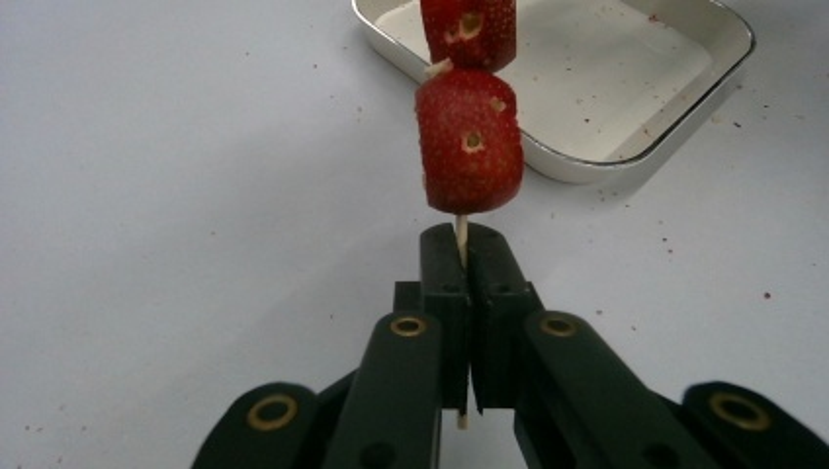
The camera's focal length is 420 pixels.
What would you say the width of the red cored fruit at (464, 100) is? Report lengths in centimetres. about 2.0 cm
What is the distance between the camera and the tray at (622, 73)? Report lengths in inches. about 7.9 in
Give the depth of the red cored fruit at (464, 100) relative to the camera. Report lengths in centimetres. about 8.1 cm
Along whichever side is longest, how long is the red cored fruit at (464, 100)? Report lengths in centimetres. about 2.8 cm
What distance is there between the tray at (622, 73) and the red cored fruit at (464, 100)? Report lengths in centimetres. about 15.7 cm
